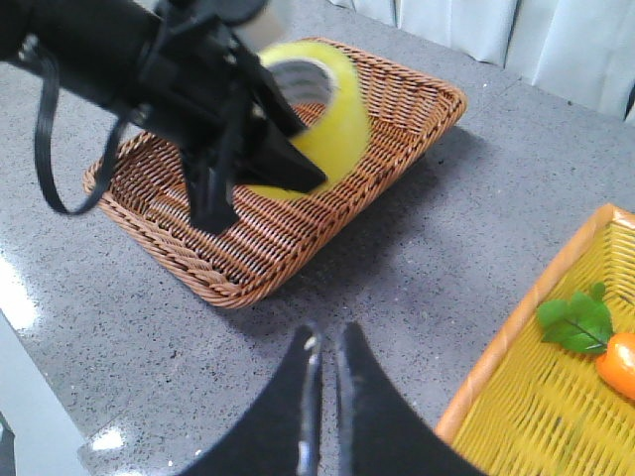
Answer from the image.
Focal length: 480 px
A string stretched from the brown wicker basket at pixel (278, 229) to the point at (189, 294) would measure 4 inches.
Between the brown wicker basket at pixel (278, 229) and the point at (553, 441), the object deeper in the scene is the brown wicker basket at pixel (278, 229).
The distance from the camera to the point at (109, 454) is 14 inches.
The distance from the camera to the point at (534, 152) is 21 inches.
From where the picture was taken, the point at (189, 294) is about 18 inches away.
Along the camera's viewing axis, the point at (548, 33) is 23 inches out.
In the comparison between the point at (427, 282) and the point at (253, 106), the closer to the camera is the point at (253, 106).
